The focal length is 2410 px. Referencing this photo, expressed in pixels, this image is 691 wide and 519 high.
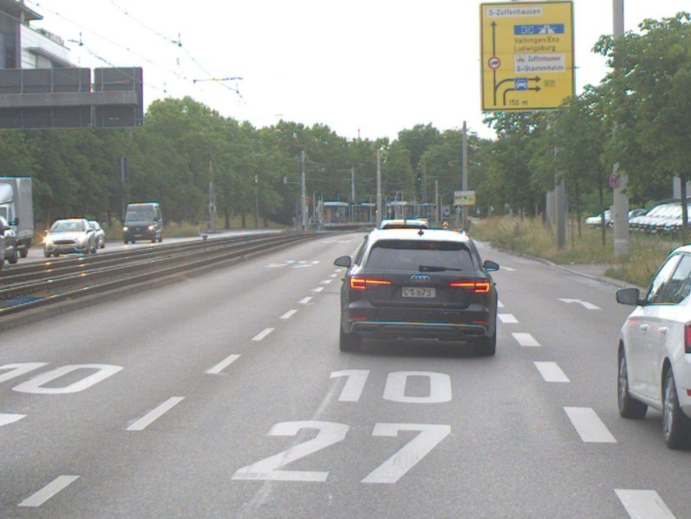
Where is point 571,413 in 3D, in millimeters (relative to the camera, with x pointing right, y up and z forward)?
(1848, -1252, 19745)

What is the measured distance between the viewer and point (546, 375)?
24032 millimetres

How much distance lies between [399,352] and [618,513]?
45.4ft

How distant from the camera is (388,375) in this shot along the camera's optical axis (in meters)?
23.6

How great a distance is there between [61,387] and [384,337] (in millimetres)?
6066

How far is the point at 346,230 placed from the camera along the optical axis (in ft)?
85.9

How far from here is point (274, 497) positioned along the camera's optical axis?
13.9m

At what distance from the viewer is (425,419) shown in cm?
1902

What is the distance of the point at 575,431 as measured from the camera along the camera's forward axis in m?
18.3

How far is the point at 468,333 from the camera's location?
85.5ft

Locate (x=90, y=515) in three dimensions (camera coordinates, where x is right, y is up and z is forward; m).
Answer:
(-1.36, -1.35, 12.85)

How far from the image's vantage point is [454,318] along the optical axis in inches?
1028

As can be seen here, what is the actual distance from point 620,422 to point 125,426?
395 centimetres

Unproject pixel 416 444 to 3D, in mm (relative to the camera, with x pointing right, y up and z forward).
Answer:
(504, -1300, 17099)

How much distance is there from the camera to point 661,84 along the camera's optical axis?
156ft
